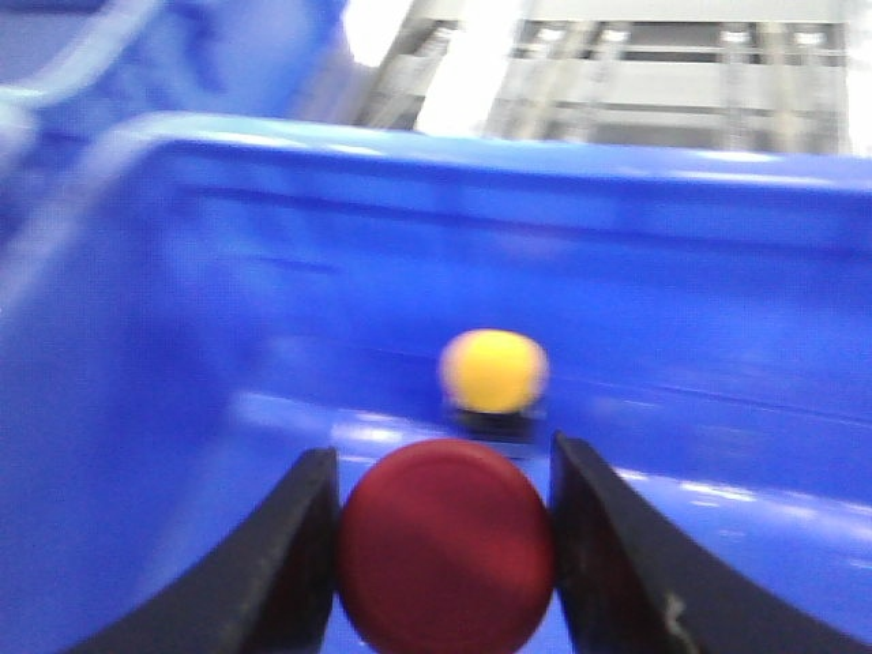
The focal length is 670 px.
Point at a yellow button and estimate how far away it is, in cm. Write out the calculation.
Position in the image: (495, 368)
Edges: (493, 330), (493, 412)
Span in the image = 412 - 330 = 82 px
Real span ≈ 3.4 cm
Depth = focal length × real span / span in the image = 670 × 3.4 / 82 = 27.8 cm
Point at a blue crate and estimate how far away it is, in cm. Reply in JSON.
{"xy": [237, 293], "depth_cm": 33.5}
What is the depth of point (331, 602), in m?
0.084
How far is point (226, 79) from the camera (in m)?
0.402
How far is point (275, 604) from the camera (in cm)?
7.1
